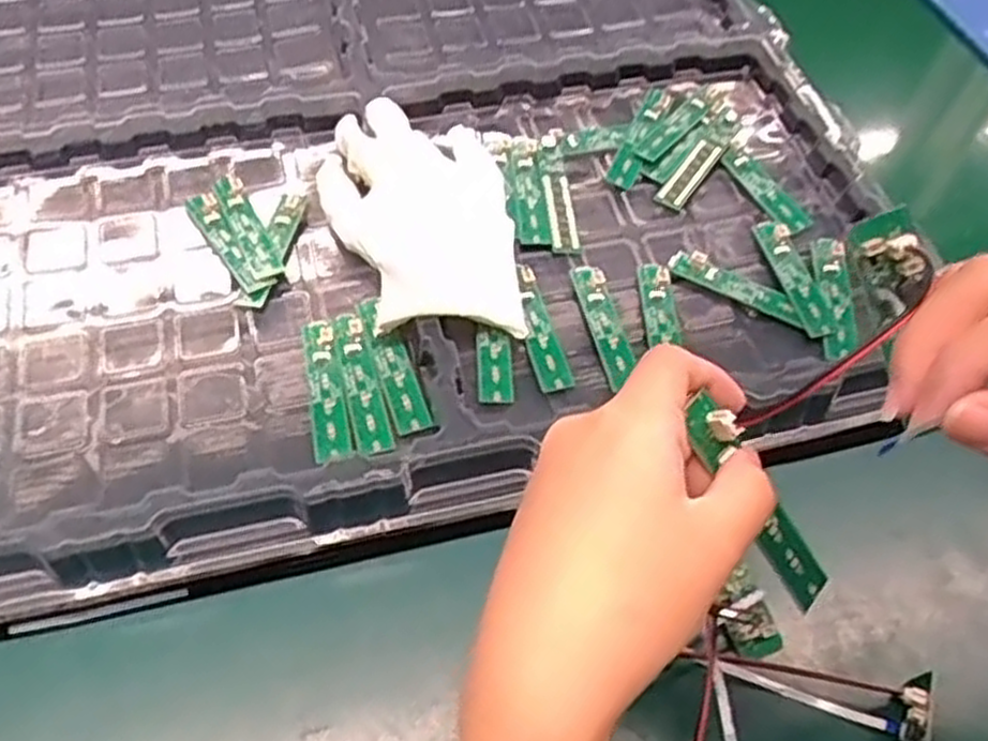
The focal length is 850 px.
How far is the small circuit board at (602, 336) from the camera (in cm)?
46.2
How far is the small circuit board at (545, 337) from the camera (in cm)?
45.6
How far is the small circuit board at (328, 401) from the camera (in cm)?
43.1
